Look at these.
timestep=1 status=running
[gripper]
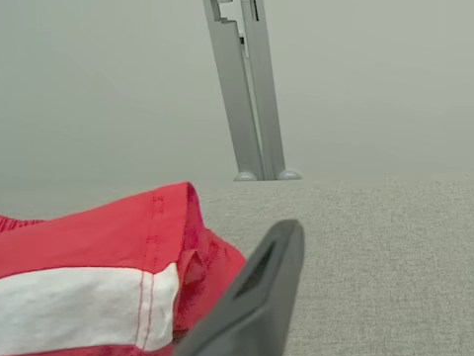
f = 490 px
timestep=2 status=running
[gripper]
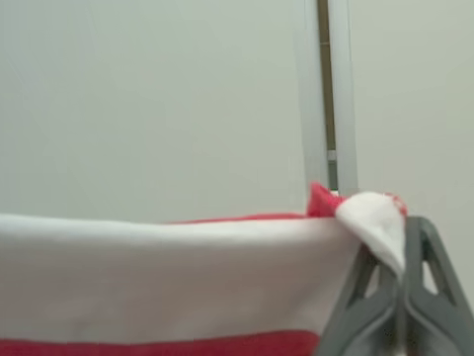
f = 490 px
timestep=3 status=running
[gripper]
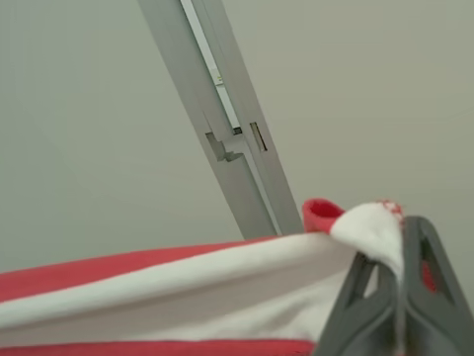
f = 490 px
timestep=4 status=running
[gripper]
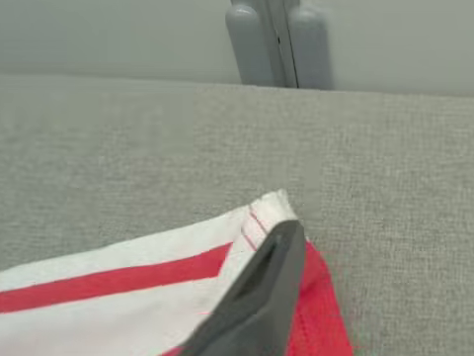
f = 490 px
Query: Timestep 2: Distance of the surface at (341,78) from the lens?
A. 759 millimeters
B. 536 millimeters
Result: A
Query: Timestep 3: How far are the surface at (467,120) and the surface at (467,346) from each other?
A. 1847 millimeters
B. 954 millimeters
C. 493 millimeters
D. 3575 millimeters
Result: C
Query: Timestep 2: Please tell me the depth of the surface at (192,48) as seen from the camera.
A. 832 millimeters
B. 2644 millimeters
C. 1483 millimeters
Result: A
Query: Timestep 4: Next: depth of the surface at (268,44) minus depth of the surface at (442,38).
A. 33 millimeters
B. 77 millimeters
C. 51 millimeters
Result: B
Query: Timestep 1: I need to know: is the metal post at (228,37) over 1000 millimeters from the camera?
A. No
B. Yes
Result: A
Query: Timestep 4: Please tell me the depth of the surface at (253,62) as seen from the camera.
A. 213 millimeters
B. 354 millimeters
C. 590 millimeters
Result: C
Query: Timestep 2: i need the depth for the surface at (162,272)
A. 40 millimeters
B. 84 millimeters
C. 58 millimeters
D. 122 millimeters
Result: D
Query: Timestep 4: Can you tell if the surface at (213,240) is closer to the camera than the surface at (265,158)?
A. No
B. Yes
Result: B
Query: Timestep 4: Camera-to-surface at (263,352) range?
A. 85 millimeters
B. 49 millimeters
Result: A
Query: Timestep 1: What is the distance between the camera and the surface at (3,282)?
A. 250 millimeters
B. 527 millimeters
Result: A
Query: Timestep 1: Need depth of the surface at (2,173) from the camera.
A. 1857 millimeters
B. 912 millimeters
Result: B
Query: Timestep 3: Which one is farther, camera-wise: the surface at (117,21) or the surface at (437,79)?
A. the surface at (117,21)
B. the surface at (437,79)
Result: A
